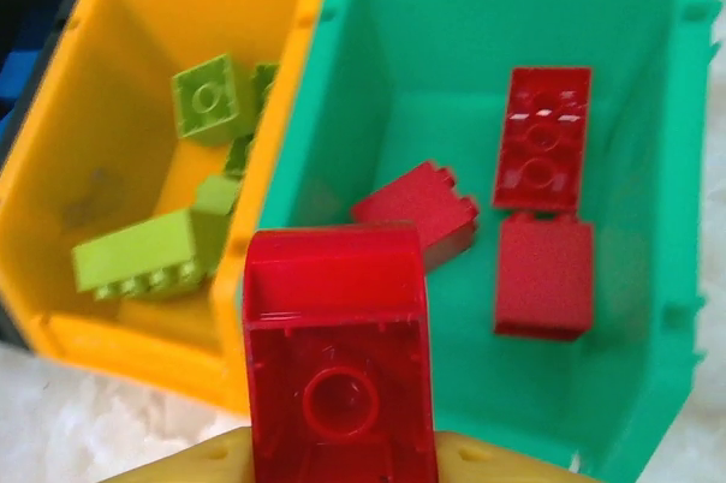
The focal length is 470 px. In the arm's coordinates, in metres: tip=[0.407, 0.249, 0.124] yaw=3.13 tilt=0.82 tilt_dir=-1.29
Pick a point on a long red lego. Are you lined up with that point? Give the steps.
Long red lego: pixel (548, 103)
Spot straight below the gripper: (344, 455)
Error right in the image ≈ 0.064 m
Error up in the image ≈ 0.135 m
Image right, in the arm's axes = (cos(yaw), sin(yaw)) = (cos(3.13), sin(3.13)) = (-1.000, 0.012)
Image up, in the arm's axes = (-sin(yaw), cos(yaw)) = (-0.012, -1.000)
Move = error right · image right + error up · image up = 0.064 · (-1.000, 0.012) + 0.135 · (-0.012, -1.000) = (-0.066, -0.134) m
New position = tip + move = (0.407, 0.249) + (-0.066, -0.134) = (0.341, 0.115) m
Length of the move = √((-0.066)² + (-0.134)²) = 0.149 m
Lined up (within 0.02 m)? 0.149 ≥ 0.02, so no
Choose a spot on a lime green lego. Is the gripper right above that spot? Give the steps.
Lime green lego: pixel (214, 102)
Spot straight below the gripper: (344, 455)
Error right in the image ≈ -0.079 m
Error up in the image ≈ 0.148 m
Image right, in the arm's axes = (cos(yaw), sin(yaw)) = (cos(3.13), sin(3.13)) = (-1.000, 0.012)
Image up, in the arm's axes = (-sin(yaw), cos(yaw)) = (-0.012, -1.000)
Move = error right · image right + error up · image up = -0.079 · (-1.000, 0.012) + 0.148 · (-0.012, -1.000) = (0.077, -0.149) m
New position = tip + move = (0.407, 0.249) + (0.077, -0.149) = (0.484, 0.100) m
Length of the move = √(0.077² + (-0.149)²) = 0.168 m
Lined up (within 0.02 m)? 0.168 ≥ 0.02, so no
